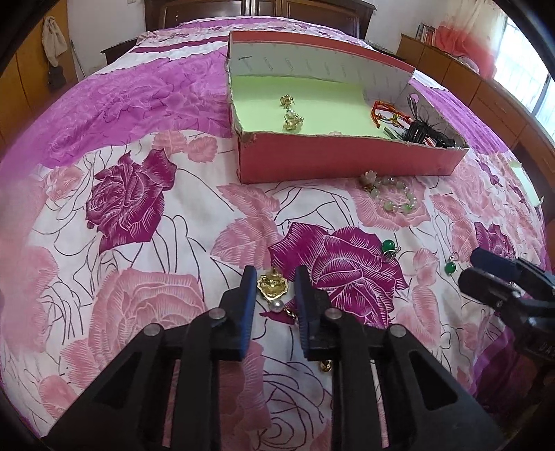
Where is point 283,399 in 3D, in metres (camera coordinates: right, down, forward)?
(0.005, 0.084, 0.074)

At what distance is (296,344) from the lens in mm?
91

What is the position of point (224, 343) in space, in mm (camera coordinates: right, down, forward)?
(-17, 43, 65)

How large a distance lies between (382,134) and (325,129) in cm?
7.8

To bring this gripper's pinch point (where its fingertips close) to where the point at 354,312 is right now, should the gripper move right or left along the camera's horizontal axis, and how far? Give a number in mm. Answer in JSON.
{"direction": "right", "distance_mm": 45}

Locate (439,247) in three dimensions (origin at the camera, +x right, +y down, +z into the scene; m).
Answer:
(0.136, 0.021, 0.136)

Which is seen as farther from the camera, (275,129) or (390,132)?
(390,132)

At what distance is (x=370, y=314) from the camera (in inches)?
4.11

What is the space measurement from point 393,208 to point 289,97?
0.163 meters

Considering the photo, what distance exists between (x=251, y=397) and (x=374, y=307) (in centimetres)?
8.3

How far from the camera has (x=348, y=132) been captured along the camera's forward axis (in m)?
0.203

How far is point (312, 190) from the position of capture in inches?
5.89

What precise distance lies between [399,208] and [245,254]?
0.417 feet

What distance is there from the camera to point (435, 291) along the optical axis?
11.5 cm

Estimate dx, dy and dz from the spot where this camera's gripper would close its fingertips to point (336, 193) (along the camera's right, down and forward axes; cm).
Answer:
(4.7, -5.6, 2.1)

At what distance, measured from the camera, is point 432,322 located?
4.04 inches

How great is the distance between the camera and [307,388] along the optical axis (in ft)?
0.259

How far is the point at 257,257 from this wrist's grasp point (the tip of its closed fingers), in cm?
2.2

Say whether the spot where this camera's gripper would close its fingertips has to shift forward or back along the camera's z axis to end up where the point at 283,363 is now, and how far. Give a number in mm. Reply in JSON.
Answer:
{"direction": "back", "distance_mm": 45}

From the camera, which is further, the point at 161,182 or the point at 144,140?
the point at 144,140

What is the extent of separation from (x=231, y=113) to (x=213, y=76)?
19.6 centimetres

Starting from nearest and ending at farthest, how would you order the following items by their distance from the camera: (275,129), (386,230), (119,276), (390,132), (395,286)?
(119,276), (395,286), (386,230), (275,129), (390,132)

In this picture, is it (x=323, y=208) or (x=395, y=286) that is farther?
(x=323, y=208)

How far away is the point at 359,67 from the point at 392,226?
0.223 metres

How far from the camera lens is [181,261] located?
0.108m

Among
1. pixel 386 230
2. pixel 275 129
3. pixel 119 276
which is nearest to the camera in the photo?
pixel 119 276

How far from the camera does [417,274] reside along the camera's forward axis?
0.396ft
